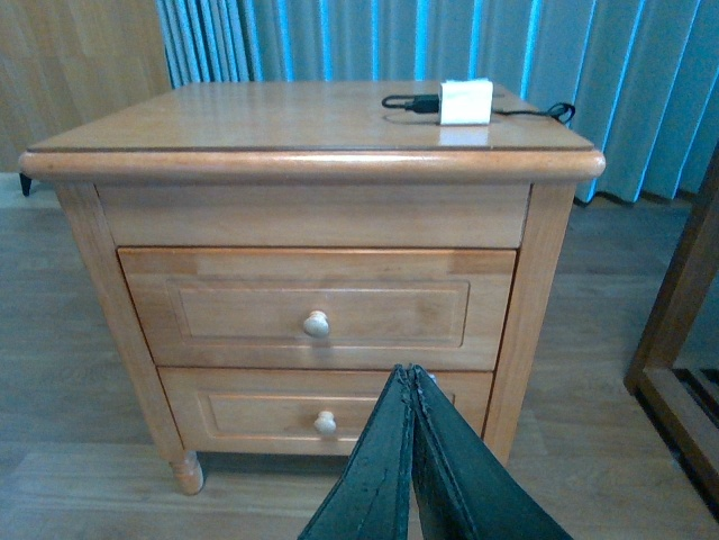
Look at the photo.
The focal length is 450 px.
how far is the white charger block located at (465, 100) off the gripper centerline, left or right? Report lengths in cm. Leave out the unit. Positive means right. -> 8.9
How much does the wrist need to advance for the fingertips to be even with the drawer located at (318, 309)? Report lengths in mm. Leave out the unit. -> 288
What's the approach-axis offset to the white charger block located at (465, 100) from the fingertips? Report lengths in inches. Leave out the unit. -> 14.3
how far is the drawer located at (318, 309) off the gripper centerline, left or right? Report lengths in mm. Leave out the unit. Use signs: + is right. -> -50
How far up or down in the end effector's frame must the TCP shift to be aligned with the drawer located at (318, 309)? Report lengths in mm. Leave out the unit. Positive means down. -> 179
